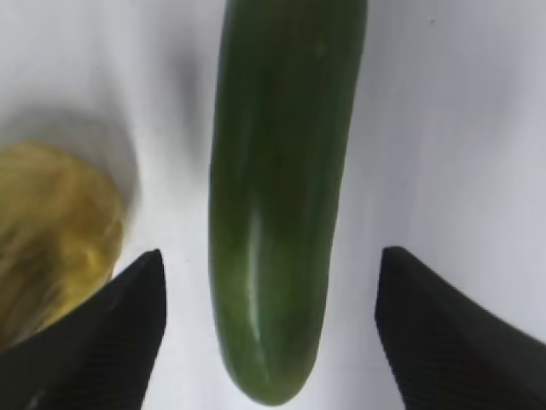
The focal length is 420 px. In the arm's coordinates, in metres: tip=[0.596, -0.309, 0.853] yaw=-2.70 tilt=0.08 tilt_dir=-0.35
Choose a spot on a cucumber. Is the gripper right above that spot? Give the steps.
Cucumber: at (274, 213)
Where the gripper would land: (272, 250)
Gap right in the image: about 0.000 m
Gap up in the image: about 0.012 m
Image right, in the arm's axes = (cos(yaw), sin(yaw)) = (cos(-2.70), sin(-2.70)) = (-0.904, -0.427)
Image up, in the arm's axes = (-sin(yaw), cos(yaw)) = (0.427, -0.904)
Move = gap right * image right + gap up * image up = 0.000 * (-0.904, -0.427) + 0.012 * (0.427, -0.904) = (0.005, -0.011) m
New position = tip + move = (0.596, -0.309) + (0.005, -0.011) = (0.601, -0.320) m
Length of the move = sqrt(0.005^2 + (-0.011)^2) = 0.012 m
Lined up (within 0.02 m)? 0.012 < 0.02, so yes
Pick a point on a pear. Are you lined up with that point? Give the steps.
Pear: at (50, 231)
Where the gripper would land: (272, 250)
Gap right in the image: about -0.065 m
Gap up in the image: about 0.011 m
Image right, in the arm's axes = (cos(yaw), sin(yaw)) = (cos(-2.70), sin(-2.70)) = (-0.904, -0.427)
Image up, in the arm's axes = (-sin(yaw), cos(yaw)) = (0.427, -0.904)
Move = gap right * image right + gap up * image up = -0.065 * (-0.904, -0.427) + 0.011 * (0.427, -0.904) = (0.063, 0.018) m
New position = tip + move = (0.596, -0.309) + (0.063, 0.018) = (0.659, -0.291) m
Length of the move = sqrt(0.063^2 + 0.018^2) = 0.066 m
Lined up (within 0.02 m)? 0.066 >= 0.02, so no
